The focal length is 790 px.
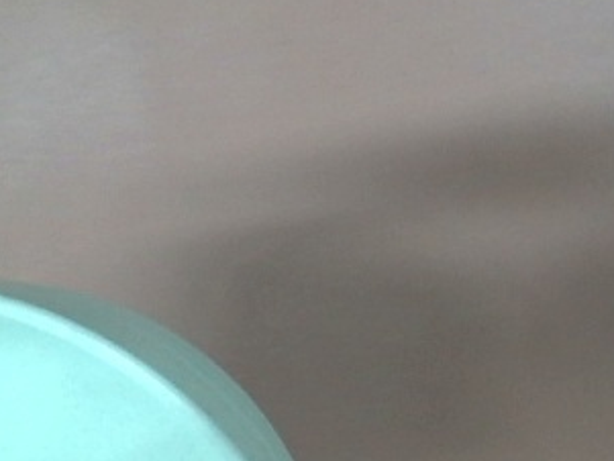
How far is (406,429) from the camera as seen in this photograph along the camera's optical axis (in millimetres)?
325

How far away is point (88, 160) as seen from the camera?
0.36m

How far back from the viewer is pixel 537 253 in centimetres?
28.8

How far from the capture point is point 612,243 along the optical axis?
27.5 centimetres

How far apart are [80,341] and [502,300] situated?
0.20 meters

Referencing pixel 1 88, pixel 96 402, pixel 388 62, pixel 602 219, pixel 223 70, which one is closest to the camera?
pixel 96 402

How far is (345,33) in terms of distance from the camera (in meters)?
0.30

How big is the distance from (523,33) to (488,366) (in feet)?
0.41

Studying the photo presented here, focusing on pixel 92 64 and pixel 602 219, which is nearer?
pixel 602 219

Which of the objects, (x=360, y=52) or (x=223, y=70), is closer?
(x=360, y=52)

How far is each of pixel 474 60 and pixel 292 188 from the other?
8.9 cm

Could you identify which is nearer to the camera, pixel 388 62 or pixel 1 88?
pixel 388 62

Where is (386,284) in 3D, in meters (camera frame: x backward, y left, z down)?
(-0.316, -0.032, 0.022)

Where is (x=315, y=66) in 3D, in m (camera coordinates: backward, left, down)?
(-0.310, -0.004, -0.062)

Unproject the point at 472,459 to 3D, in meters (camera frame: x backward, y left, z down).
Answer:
(-0.315, -0.068, 0.095)

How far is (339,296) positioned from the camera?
0.33 m

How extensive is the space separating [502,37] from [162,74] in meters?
0.14

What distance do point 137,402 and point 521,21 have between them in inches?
7.18

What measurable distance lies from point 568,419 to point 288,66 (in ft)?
0.57

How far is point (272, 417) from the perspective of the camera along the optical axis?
35.3 centimetres

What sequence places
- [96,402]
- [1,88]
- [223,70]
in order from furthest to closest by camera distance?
[1,88] > [223,70] > [96,402]

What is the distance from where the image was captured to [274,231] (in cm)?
33.2

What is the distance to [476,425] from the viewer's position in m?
0.31
